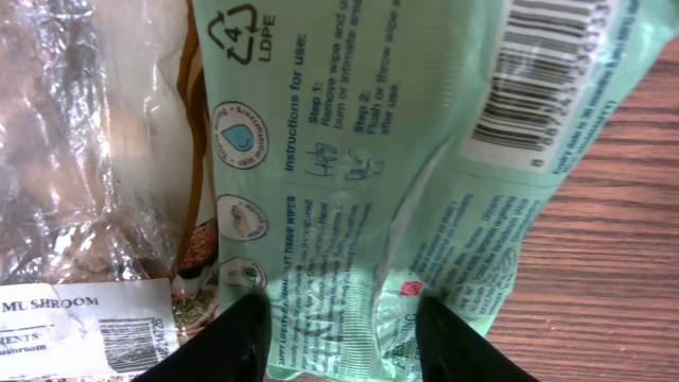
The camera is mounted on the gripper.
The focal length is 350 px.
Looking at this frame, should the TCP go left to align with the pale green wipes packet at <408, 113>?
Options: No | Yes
No
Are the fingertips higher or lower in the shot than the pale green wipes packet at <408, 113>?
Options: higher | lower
lower
